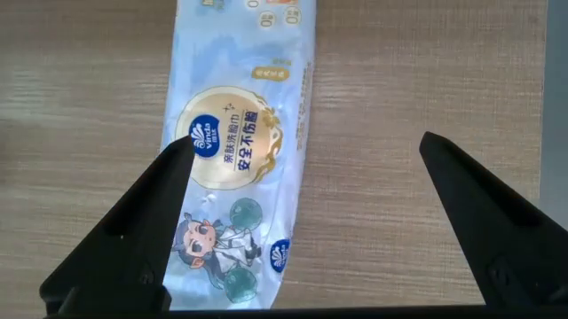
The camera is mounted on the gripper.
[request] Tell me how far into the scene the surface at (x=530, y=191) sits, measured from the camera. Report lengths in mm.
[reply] 236 millimetres
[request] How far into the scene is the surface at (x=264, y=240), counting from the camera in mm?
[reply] 156 millimetres
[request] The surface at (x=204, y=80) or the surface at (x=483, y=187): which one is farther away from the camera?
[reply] the surface at (x=204, y=80)
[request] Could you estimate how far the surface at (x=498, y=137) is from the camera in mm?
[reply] 240 millimetres
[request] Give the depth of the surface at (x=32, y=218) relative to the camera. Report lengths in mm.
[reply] 278 millimetres
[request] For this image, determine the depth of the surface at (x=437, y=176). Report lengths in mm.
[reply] 106 millimetres
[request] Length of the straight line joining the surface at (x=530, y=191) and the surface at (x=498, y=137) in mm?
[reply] 51 millimetres
